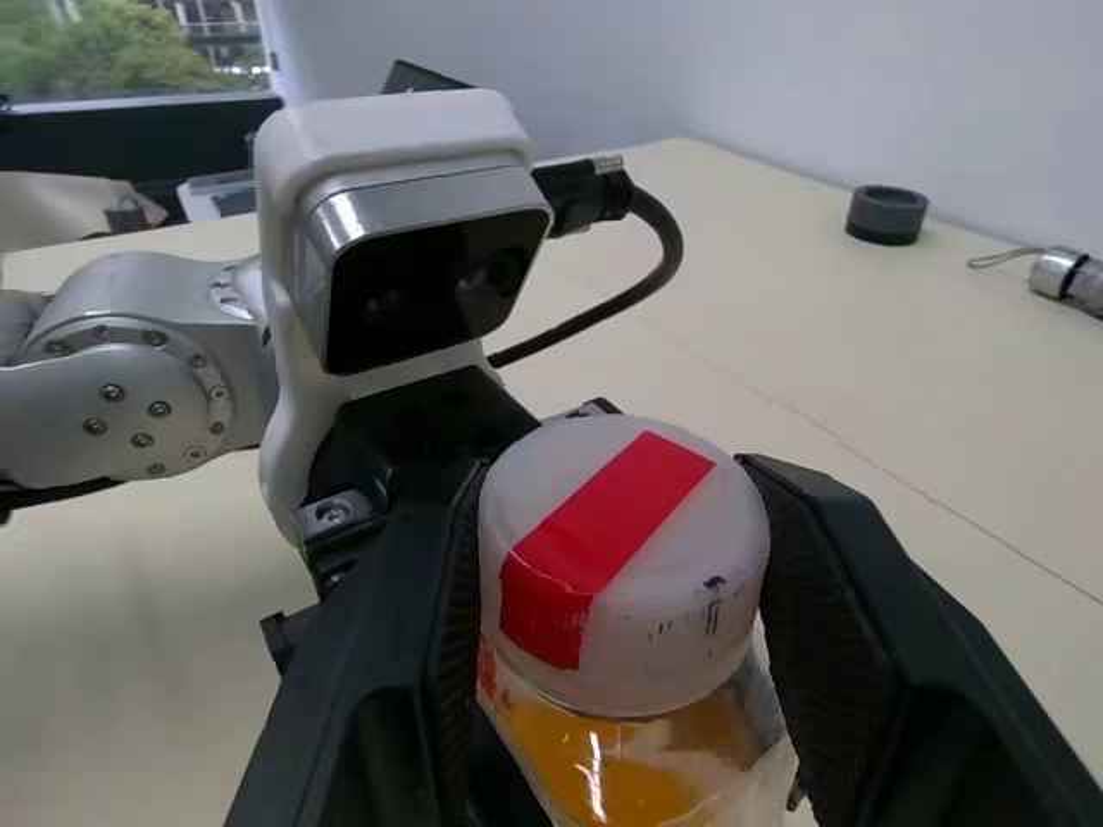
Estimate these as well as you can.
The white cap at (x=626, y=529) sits 0.08 meters from the camera.
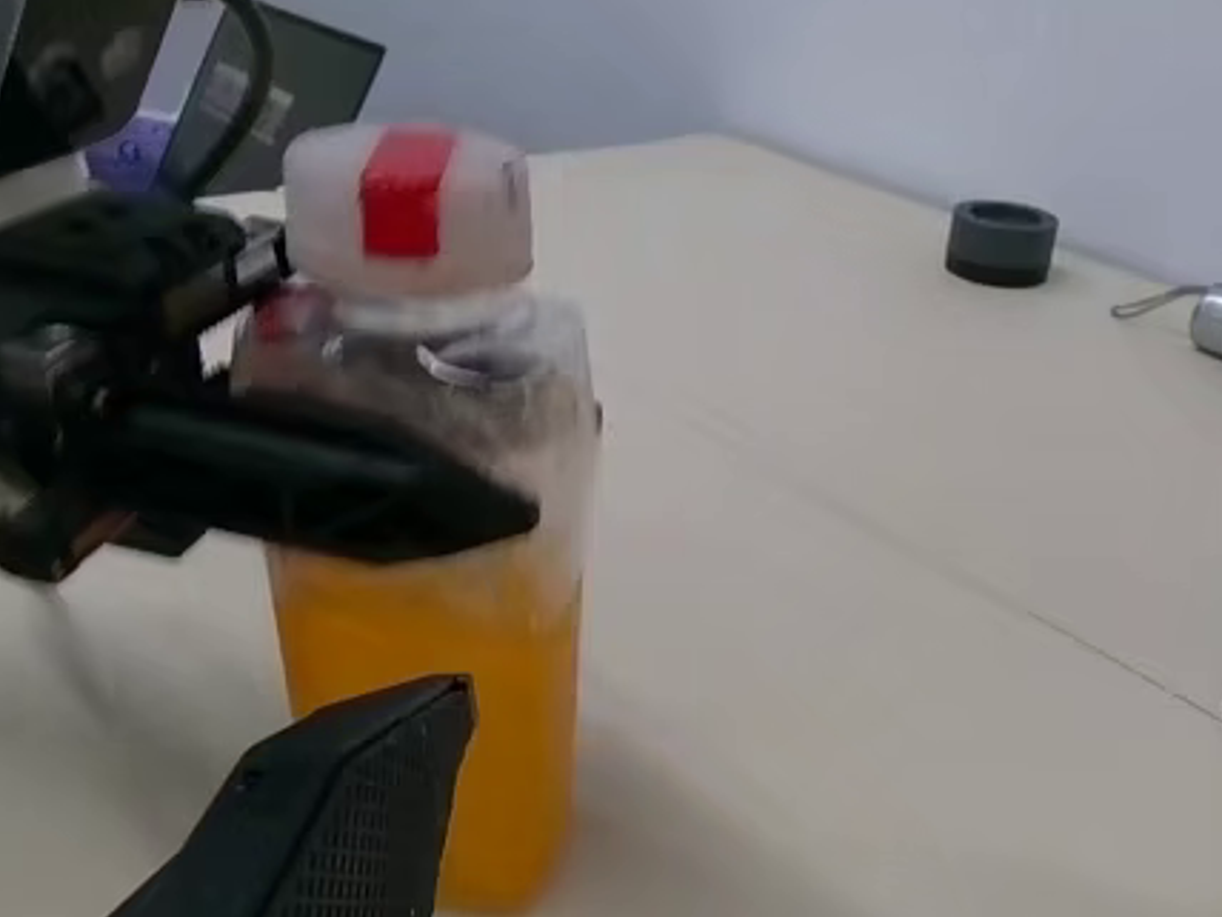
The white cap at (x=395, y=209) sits 0.19 meters from the camera.
